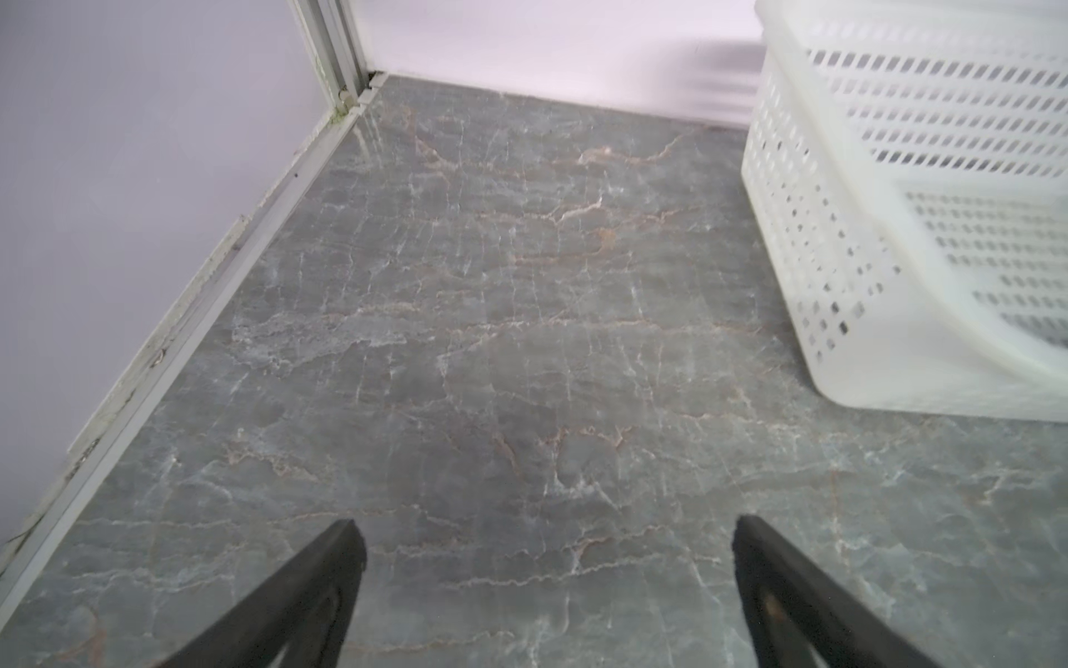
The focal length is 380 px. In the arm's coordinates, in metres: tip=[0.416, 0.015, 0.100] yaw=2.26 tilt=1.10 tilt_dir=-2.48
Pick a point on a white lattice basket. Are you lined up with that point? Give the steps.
White lattice basket: at (837, 260)
Where the gripper would land if it went straight down: (523, 580)
Error right in the image ≈ 0.145 m
Error up in the image ≈ 0.114 m
Image right, in the arm's axes = (cos(yaw), sin(yaw)) = (cos(2.26), sin(2.26)) = (-0.636, 0.772)
Image up, in the arm's axes = (-sin(yaw), cos(yaw)) = (-0.772, -0.636)
Move = error right · image right + error up · image up = 0.145 · (-0.636, 0.772) + 0.114 · (-0.772, -0.636) = (-0.180, 0.039) m
Goal = tip + move = (0.416, 0.015) + (-0.180, 0.039) = (0.236, 0.054) m
Length of the move = √((-0.180)² + 0.039²) = 0.184 m
Lined up (within 0.02 m)? 0.184 ≥ 0.02, so no
